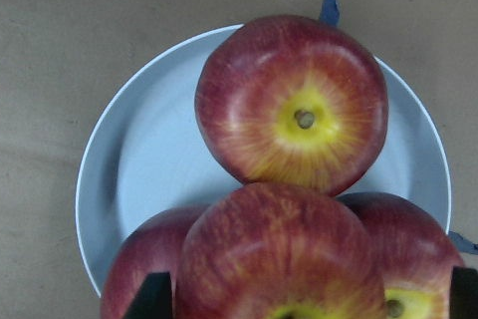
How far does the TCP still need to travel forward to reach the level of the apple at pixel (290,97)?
Around 0.4 in forward.
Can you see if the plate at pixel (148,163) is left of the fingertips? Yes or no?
yes
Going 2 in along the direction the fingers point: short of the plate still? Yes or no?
yes
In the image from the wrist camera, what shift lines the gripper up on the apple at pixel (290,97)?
Move the gripper 0.2 in left and 2.5 in up.
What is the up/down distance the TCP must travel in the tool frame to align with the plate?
Roughly 1.0 in up.
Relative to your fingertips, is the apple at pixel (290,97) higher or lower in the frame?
In the frame, the apple at pixel (290,97) appears higher than the fingertips.
